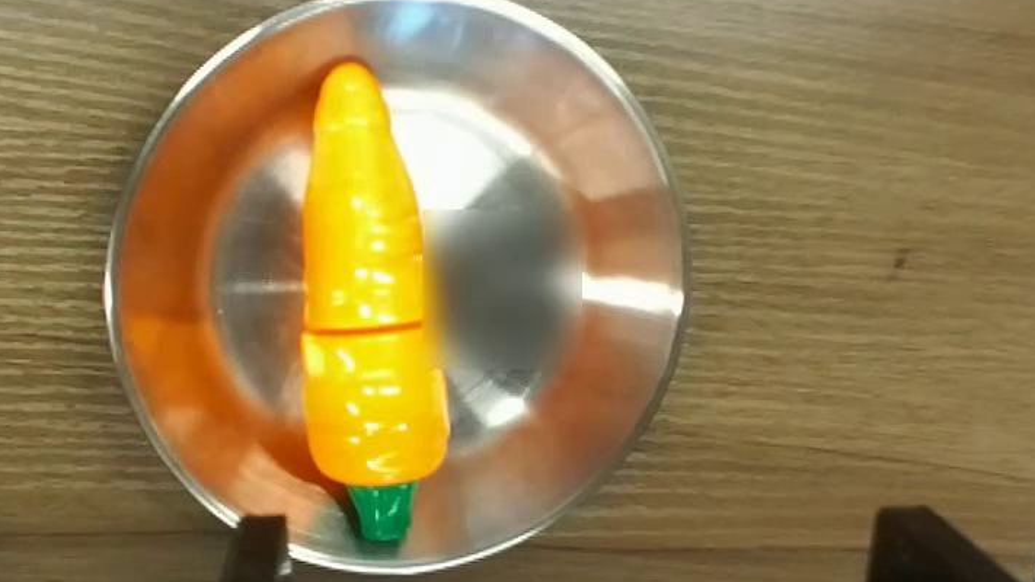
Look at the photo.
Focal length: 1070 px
1. Any idea how wide the carrot at (366,277) is, in centimetres?
3.0
2. Now find how far the carrot at (366,277) is from the pan at (514,277). Report lengths in centimetres.
5.3
3. How far does the camera sit from the carrot at (366,277), in centimetres?
24.2
4. What is the real-world size of the carrot at (366,277) at its longest, in centimetres?
11.7
